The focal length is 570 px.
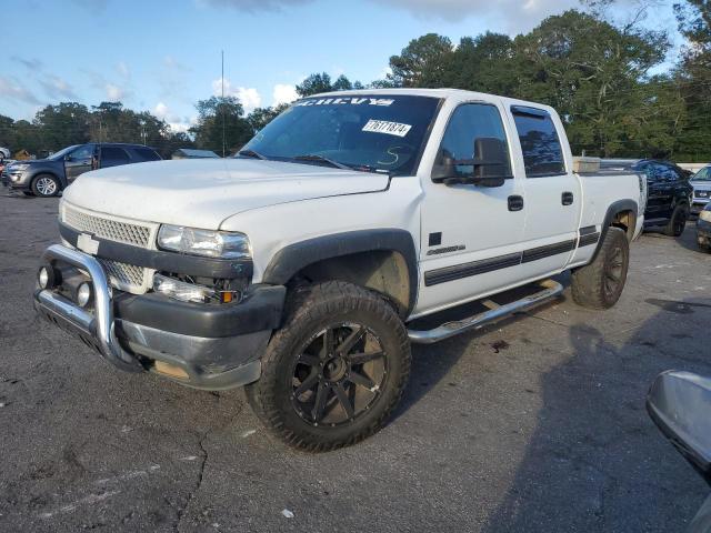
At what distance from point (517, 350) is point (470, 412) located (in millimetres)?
1315

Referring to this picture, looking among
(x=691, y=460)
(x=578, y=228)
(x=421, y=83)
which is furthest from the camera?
(x=421, y=83)

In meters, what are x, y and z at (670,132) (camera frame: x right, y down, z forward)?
(22.27, -9.47, 40.59)

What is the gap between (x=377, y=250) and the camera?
3.18 meters

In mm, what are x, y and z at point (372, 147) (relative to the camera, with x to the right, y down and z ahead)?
(110, -764, 3672)

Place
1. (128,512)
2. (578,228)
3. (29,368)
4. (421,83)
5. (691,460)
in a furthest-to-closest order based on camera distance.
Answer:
1. (421,83)
2. (578,228)
3. (29,368)
4. (128,512)
5. (691,460)

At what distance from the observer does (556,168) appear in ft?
15.9

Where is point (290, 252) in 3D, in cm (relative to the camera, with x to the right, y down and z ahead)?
(-30, -6, 267)

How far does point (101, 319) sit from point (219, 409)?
1107mm

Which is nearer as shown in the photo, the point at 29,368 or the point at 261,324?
the point at 261,324

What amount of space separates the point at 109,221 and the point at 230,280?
2.72 feet

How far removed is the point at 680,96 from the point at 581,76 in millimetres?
8138

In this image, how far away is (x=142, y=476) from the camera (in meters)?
2.71

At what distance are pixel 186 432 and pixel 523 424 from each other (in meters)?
1.96

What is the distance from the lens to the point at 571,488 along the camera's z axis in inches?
110

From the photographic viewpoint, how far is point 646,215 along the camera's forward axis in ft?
39.0

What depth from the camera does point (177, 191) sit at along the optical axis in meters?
2.68

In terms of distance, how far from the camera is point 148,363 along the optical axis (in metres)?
2.77

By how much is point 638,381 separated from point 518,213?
58.5 inches

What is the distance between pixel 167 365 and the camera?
8.84ft

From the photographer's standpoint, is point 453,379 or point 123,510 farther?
point 453,379

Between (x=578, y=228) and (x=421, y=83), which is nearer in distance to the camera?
(x=578, y=228)

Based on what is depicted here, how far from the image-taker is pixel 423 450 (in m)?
3.10
